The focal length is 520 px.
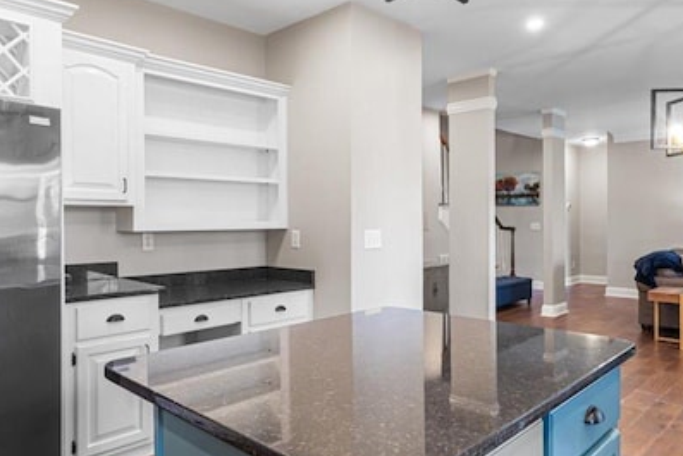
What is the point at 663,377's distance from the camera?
4.58 m

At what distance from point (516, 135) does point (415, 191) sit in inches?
238

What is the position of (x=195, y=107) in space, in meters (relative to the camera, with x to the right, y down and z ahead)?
(-1.02, -0.83, 3.52)

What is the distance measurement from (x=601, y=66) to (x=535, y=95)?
1178 millimetres

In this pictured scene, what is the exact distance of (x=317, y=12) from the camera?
3573mm

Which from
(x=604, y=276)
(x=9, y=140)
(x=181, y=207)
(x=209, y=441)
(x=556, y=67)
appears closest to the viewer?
(x=209, y=441)

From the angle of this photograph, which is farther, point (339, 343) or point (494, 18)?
point (494, 18)

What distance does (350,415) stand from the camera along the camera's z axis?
3.44 feet

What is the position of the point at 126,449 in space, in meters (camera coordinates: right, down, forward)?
(-1.17, 1.19, 2.79)

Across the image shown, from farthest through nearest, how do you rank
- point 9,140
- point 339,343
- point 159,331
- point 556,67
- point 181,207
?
point 556,67, point 181,207, point 159,331, point 9,140, point 339,343

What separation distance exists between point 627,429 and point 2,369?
354 cm

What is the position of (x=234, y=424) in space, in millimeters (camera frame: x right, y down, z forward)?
(-203, 367, 985)

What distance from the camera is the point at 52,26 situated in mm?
2312

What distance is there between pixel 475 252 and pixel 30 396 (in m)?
4.17

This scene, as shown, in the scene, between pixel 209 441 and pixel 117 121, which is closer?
pixel 209 441

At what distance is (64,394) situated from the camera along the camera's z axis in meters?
2.49

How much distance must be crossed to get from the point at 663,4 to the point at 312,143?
2555mm

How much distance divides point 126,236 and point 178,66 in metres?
1.13

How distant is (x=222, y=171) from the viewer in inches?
147

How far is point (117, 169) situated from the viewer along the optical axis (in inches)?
115

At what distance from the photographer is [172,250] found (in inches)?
137

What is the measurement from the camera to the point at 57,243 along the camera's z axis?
2245 millimetres
